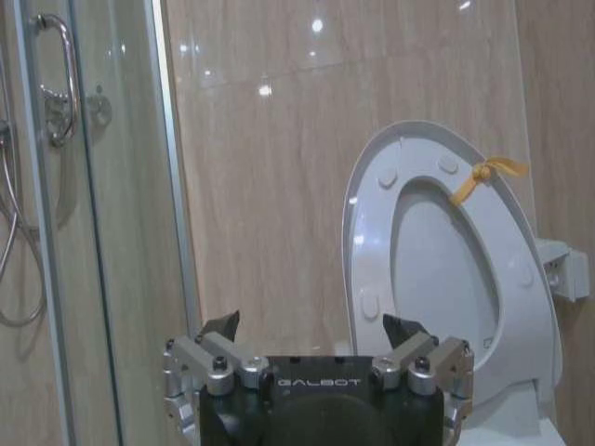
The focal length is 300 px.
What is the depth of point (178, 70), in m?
0.92
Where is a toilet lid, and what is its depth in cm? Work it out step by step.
Position in the image: (457, 269)
Edge pixels: (344, 277), (536, 253)
Apparent span = √((536 − 344)² + (277 − 253)²) = 193 px
Actual span ≈ 37.6 cm
Depth = focal length × actual span ÷ apparent span = 300 × 37.6 ÷ 193 = 58.4 cm
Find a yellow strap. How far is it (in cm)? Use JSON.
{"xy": [507, 166], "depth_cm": 61.3}
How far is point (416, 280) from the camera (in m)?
0.65
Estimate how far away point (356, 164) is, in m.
0.67
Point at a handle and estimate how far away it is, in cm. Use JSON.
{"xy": [46, 20], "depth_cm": 48.6}
